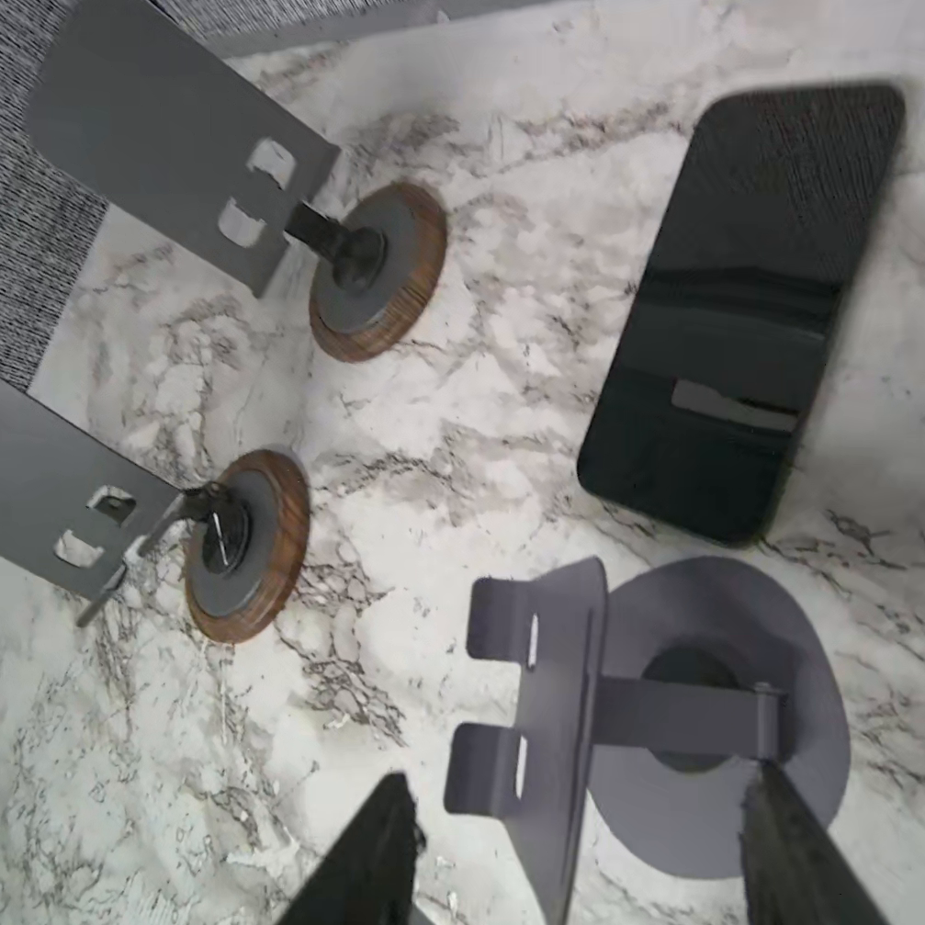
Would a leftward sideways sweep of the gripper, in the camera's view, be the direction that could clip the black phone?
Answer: no
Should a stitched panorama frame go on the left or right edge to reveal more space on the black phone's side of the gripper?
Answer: right
